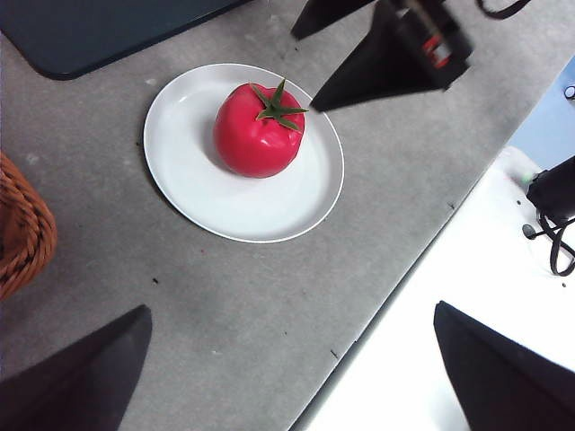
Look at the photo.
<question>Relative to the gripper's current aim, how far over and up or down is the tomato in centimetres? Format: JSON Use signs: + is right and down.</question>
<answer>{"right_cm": -2.9, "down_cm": -1.9}</answer>
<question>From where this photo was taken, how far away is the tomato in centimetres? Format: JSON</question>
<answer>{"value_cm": 32.8}</answer>
